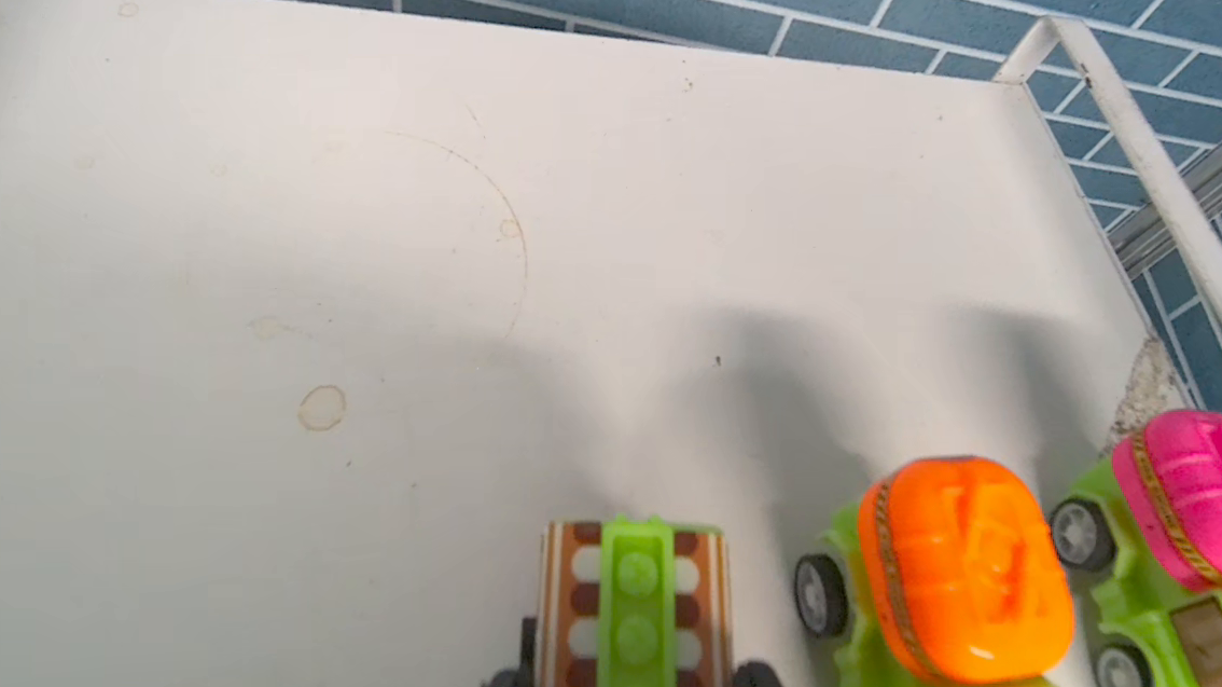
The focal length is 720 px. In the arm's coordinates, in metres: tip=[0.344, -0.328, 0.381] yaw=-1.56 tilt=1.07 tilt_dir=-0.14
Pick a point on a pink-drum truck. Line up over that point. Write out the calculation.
Pink-drum truck: pixel (1219, 512)
Spot straight below the gripper: (632, 677)
Error right in the picture ≈ 0.101 m
Error up in the picture ≈ 0.024 m
Picture right, in the arm's axes = (cos(yaw), sin(yaw)) = (cos(-1.56), sin(-1.56)) = (0.011, -1.000)
Picture up, in the arm's axes = (-sin(yaw), cos(yaw)) = (1.000, 0.011)
Move = error right * picture right + error up * picture up = 0.101 * (0.011, -1.000) + 0.024 * (1.000, 0.011) = (0.025, -0.101) m
Target = tip + move = (0.344, -0.328) + (0.025, -0.101) = (0.369, -0.429) m
Distance to move = sqrt(0.025^2 + (-0.101)^2) = 0.104 m
Already lined up (within 0.02 m)? 0.104 >= 0.02, so no
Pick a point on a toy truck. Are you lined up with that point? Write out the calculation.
Toy truck: pixel (637, 613)
Spot straight below the gripper: (632, 677)
Error right in the picture ≈ -0.005 m
Error up in the picture ≈ 0.003 m
Picture right, in the arm's axes = (cos(yaw), sin(yaw)) = (cos(-1.56), sin(-1.56)) = (0.011, -1.000)
Picture up, in the arm's axes = (-sin(yaw), cos(yaw)) = (1.000, 0.011)
Move = error right * picture right + error up * picture up = -0.005 * (0.011, -1.000) + 0.003 * (1.000, 0.011) = (0.003, 0.005) m
Target = tip + move = (0.344, -0.328) + (0.003, 0.005) = (0.347, -0.323) m
Distance to move = sqrt(0.003^2 + 0.005^2) = 0.006 m
Lined up (within 0.02 m)? 0.006 < 0.02, so yes
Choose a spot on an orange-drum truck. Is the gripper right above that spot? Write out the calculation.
Orange-drum truck: pixel (959, 572)
Spot straight below the gripper: (632, 677)
Error right in the picture ≈ 0.045 m
Error up in the picture ≈ 0.012 m
Picture right, in the arm's axes = (cos(yaw), sin(yaw)) = (cos(-1.56), sin(-1.56)) = (0.011, -1.000)
Picture up, in the arm's axes = (-sin(yaw), cos(yaw)) = (1.000, 0.011)
Move = error right * picture right + error up * picture up = 0.045 * (0.011, -1.000) + 0.012 * (1.000, 0.011) = (0.012, -0.045) m
Target = tip + move = (0.344, -0.328) + (0.012, -0.045) = (0.356, -0.373) m
Distance to move = sqrt(0.012^2 + (-0.045)^2) = 0.047 m
Lined up (within 0.02 m)? 0.047 >= 0.02, so no
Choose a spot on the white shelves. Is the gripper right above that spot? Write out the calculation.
White shelves: pixel (180, 357)
Spot straight below the gripper: (632, 677)
Error right in the picture ≈ -0.076 m
Error up in the picture ≈ 0.049 m
Picture right, in the arm's axes = (cos(yaw), sin(yaw)) = (cos(-1.56), sin(-1.56)) = (0.011, -1.000)
Picture up, in the arm's axes = (-sin(yaw), cos(yaw)) = (1.000, 0.011)
Move = error right * picture right + error up * picture up = -0.076 * (0.011, -1.000) + 0.049 * (1.000, 0.011) = (0.048, 0.077) m
Target = tip + move = (0.344, -0.328) + (0.048, 0.077) = (0.392, -0.251) m
Distance to move = sqrt(0.048^2 + 0.077^2) = 0.091 m
Lined up (within 0.02 m)? 0.091 >= 0.02, so no
